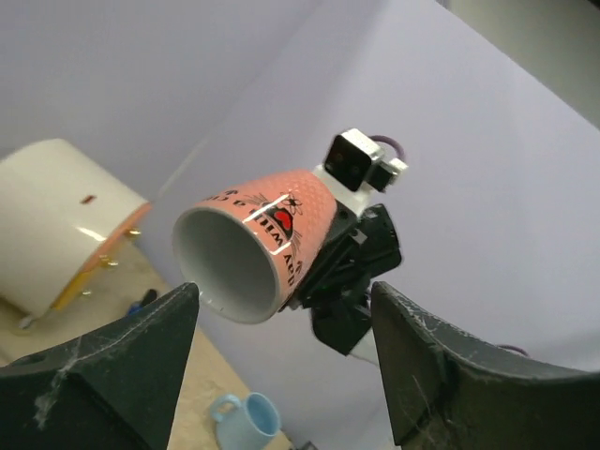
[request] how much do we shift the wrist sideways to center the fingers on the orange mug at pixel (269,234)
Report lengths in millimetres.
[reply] 8 left
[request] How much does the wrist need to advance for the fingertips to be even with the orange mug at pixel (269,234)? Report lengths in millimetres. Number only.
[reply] 28
